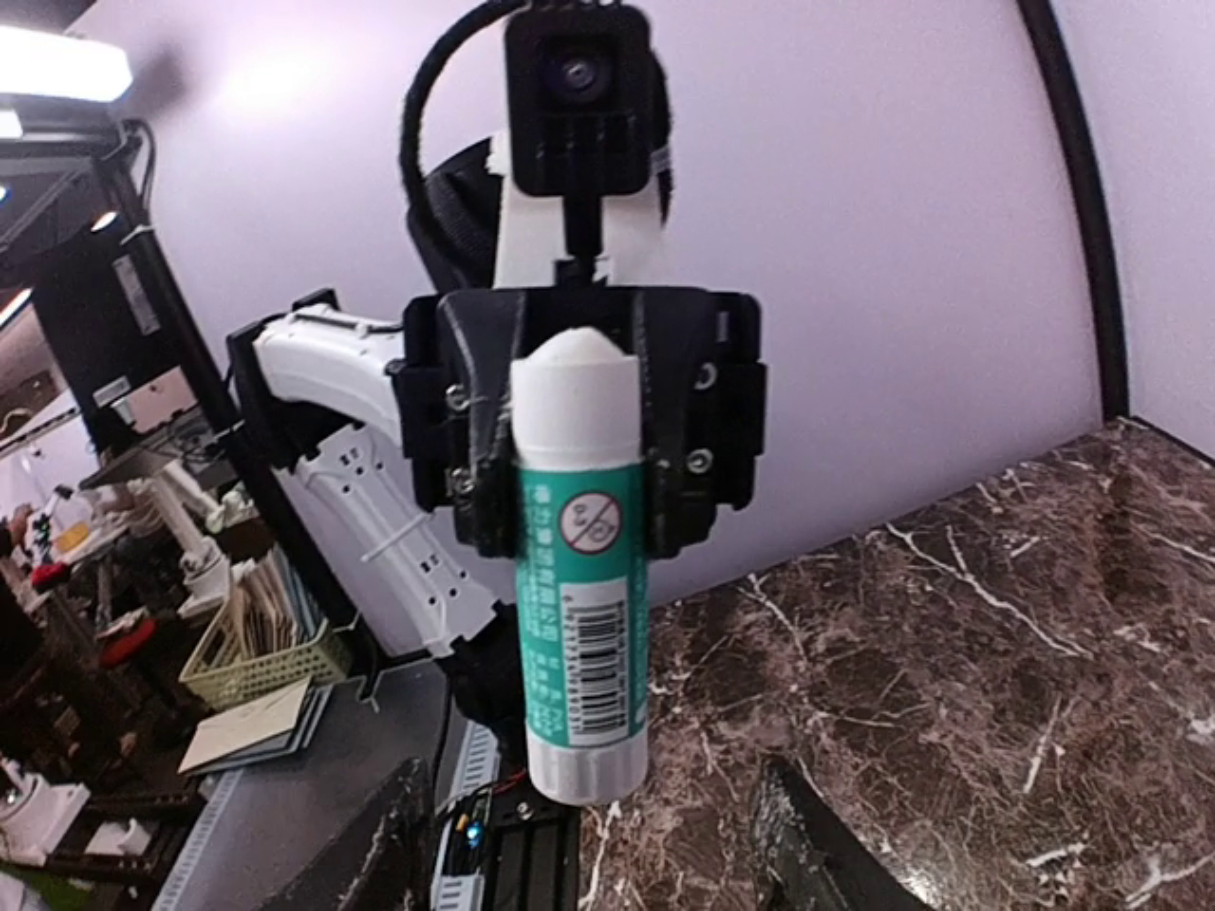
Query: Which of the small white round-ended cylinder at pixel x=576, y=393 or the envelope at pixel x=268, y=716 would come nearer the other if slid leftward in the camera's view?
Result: the small white round-ended cylinder
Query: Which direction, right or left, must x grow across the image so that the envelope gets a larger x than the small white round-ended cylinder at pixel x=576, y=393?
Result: left
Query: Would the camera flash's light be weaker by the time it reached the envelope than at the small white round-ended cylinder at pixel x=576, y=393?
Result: yes
